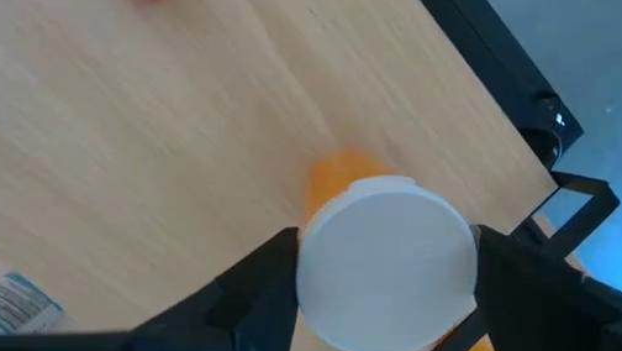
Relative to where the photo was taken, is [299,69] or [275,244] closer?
[275,244]

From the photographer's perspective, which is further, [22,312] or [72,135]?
[22,312]

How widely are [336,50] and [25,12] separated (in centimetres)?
11.5

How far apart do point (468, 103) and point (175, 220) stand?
13.5 centimetres

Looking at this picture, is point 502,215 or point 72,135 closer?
point 72,135

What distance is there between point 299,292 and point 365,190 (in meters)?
0.03

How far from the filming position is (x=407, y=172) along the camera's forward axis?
0.17 meters

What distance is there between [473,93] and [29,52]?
177mm

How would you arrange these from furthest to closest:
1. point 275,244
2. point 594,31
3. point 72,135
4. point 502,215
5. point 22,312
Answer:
point 594,31 → point 22,312 → point 502,215 → point 72,135 → point 275,244

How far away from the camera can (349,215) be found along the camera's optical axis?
0.09 metres

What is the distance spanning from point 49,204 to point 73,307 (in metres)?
0.04

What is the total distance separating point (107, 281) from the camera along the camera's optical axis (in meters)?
0.17

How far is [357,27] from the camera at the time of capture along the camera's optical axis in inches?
6.44

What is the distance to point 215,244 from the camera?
0.17 metres

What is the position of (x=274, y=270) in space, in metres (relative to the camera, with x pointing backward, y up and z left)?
(-0.081, -0.019, 0.007)

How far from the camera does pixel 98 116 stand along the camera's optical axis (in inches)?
6.29

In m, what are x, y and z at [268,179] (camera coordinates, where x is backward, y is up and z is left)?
(-0.169, -0.002, 0.017)

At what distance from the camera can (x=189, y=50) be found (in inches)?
6.27

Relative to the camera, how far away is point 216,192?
0.17 metres

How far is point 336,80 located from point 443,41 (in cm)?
5.1

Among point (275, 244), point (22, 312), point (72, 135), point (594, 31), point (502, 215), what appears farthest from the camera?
point (594, 31)

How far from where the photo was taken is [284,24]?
161 millimetres

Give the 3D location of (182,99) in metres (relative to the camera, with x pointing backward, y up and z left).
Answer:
(-0.162, 0.030, 0.050)
